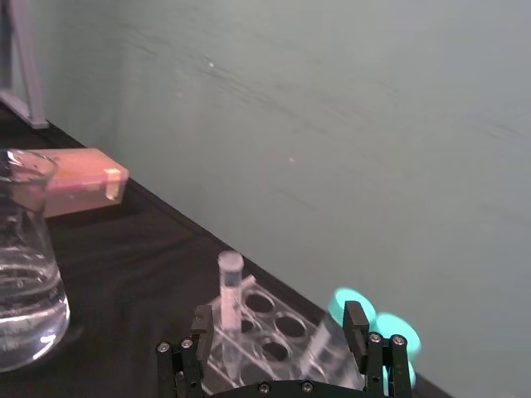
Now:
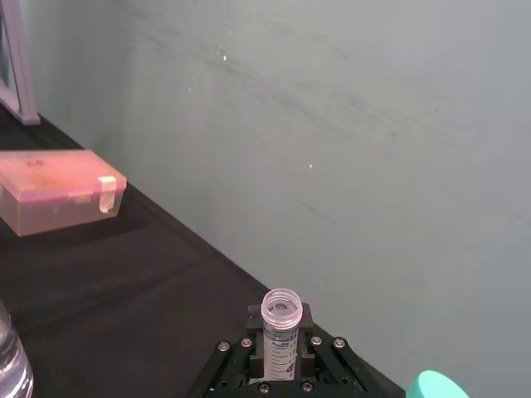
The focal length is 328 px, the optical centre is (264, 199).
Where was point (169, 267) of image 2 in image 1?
[166, 242]
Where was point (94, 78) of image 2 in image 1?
[90, 85]
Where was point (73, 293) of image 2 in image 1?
[90, 259]
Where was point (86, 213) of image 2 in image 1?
[95, 200]
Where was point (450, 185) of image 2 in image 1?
[411, 172]
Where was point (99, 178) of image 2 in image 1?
[106, 170]
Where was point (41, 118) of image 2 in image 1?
[49, 122]
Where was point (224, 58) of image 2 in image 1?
[211, 65]
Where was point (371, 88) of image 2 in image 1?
[340, 89]
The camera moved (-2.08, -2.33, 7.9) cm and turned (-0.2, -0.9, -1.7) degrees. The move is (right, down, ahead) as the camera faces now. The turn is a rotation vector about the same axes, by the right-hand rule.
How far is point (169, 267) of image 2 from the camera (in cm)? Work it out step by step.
In image 1: (166, 242)
Lens distortion: small
Corrected for the turn = (166, 242) rotated by (0.2, 0.9, 1.7) degrees = (170, 238)
Disparity in y = 238 - 267 = -29 px
Pixels from centre = 238 - 199 = 39 px
Depth = (focal length * move down - pixels from centre * move ahead) / disparity = (328 * (-2.33) - 39 * 7.9) / (-29) = (-764.24 - 308.1) / (-29) = -1072.34 / (-29) = 37.0 cm
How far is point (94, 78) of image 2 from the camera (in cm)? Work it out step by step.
In image 1: (90, 85)
Lens distortion: small
Corrected for the turn = (90, 85) rotated by (0.2, 0.9, 1.7) degrees = (100, 80)
Disparity in x = 100 - 94 = 6 px, too small to triangulate
Depth: about 101.8 cm
